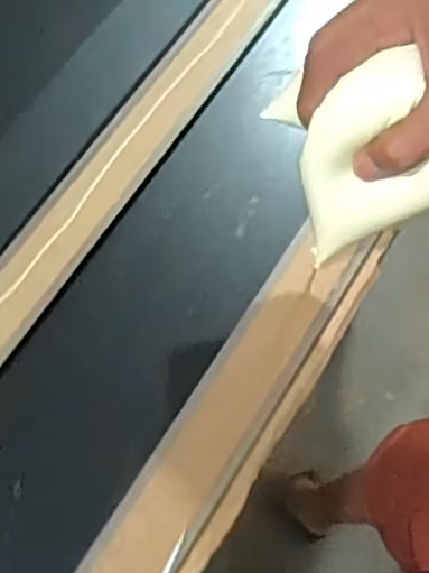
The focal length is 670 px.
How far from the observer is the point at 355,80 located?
0.356 meters

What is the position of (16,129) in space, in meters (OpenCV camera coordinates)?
(-0.138, -0.104, 0.468)

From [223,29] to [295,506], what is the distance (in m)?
0.871

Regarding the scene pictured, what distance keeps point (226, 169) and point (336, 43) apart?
0.147 meters

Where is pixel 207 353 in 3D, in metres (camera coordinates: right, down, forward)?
(-0.005, 0.045, 0.427)

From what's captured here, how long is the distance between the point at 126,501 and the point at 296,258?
19.5 centimetres

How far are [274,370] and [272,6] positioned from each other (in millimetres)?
294

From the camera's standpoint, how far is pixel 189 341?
1.405 ft

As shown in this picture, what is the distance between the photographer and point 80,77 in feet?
1.618

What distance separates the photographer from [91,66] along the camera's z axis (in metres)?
0.498

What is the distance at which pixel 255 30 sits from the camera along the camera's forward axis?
0.551 m

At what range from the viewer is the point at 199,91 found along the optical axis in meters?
0.515

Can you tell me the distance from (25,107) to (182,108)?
0.110m

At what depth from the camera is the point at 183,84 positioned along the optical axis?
51.1cm

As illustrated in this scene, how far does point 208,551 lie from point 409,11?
0.928ft

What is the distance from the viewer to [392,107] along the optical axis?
352mm

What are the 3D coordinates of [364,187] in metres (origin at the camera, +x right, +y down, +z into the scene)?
(0.077, -0.048, 0.384)

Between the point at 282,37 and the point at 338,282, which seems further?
the point at 282,37

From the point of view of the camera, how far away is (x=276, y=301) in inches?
17.44
